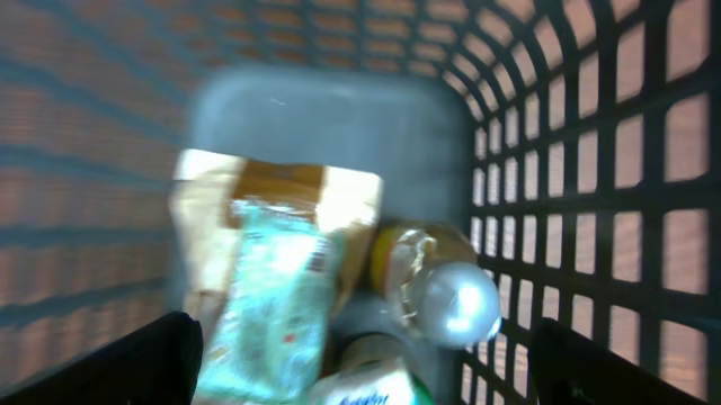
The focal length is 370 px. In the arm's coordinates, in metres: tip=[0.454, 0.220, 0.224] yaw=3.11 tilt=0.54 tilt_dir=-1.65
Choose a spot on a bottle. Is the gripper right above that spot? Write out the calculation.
Bottle: at (439, 291)
Where the gripper would land: (353, 268)
Gap right in the picture ≈ 0.030 m
Gap up in the picture ≈ 0.005 m (measured parallel to the ground, though from here the point appears below the landing spot)
Picture right, in the arm's axes = (cos(yaw), sin(yaw)) = (cos(3.11), sin(3.11)) = (-1.000, 0.032)
Picture up, in the arm's axes = (-sin(yaw), cos(yaw)) = (-0.032, -1.000)
Move = gap right × picture right + gap up × picture up = 0.030 × (-1.000, 0.032) + 0.005 × (-0.032, -1.000) = (-0.030, -0.004) m
Target = tip + move = (0.454, 0.220) + (-0.030, -0.004) = (0.424, 0.216) m
Length of the move = √((-0.030)² + (-0.004)²) = 0.030 m
Lined up (within 0.02 m)? 0.030 ≥ 0.02, so no
